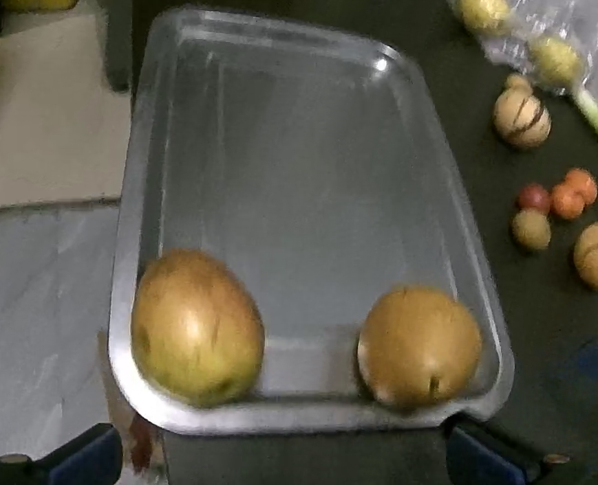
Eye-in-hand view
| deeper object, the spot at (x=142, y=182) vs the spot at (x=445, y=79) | the spot at (x=445, y=79) |
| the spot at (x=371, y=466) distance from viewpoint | 8.5in |
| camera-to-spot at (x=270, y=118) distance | 12.9in |
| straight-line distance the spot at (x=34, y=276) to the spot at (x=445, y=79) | 35.8in |
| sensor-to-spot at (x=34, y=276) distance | 38.6in |
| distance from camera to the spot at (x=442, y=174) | 12.9in |
